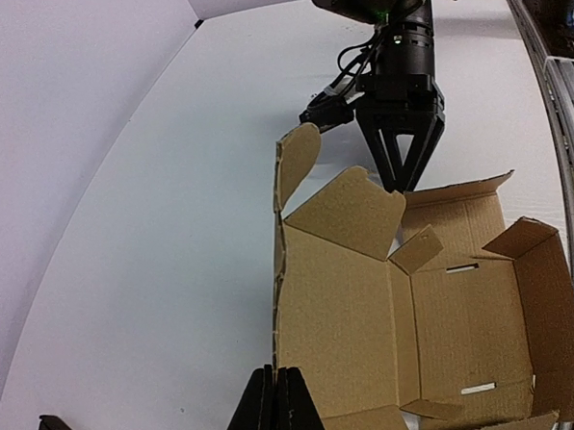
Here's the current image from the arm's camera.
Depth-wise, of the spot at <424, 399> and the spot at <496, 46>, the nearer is the spot at <424, 399>.
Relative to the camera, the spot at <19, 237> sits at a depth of forty-three centimetres.
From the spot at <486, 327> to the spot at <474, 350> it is two centimetres.
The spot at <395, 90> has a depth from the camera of twenty-four centimetres.
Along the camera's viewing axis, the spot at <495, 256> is twenty-five centimetres out.
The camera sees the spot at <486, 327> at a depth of twenty-three centimetres.
